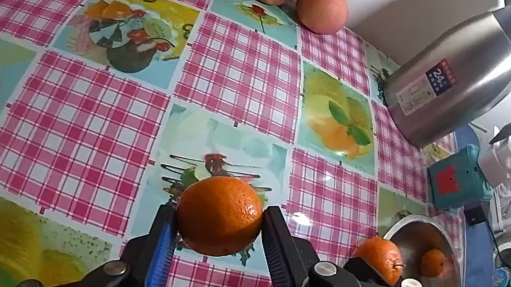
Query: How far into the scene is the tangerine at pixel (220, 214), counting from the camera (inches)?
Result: Approx. 4 in.
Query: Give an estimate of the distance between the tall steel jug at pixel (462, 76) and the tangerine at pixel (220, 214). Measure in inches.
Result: Approx. 14 in.
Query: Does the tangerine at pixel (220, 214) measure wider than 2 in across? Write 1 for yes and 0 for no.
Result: 0
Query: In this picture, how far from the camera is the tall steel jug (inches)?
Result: Approx. 11 in.
